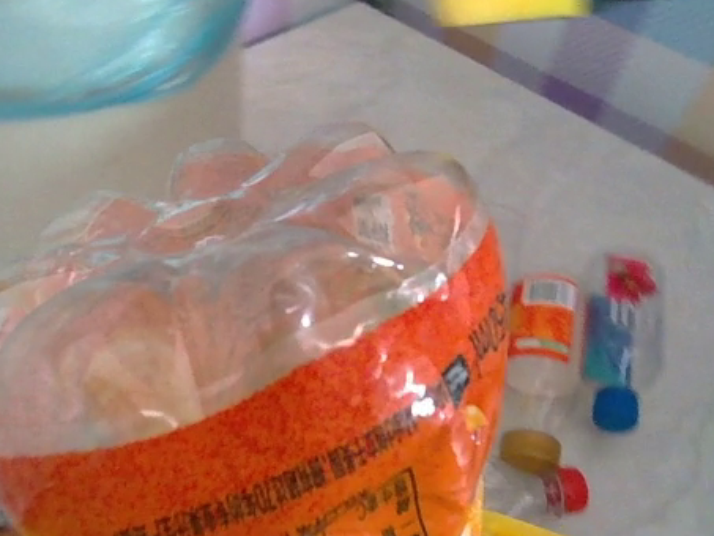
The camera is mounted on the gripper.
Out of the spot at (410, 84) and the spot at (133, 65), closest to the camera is the spot at (133, 65).
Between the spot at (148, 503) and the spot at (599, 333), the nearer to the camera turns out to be the spot at (148, 503).
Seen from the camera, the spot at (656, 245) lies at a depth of 24 in.
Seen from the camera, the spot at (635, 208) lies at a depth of 26 in.
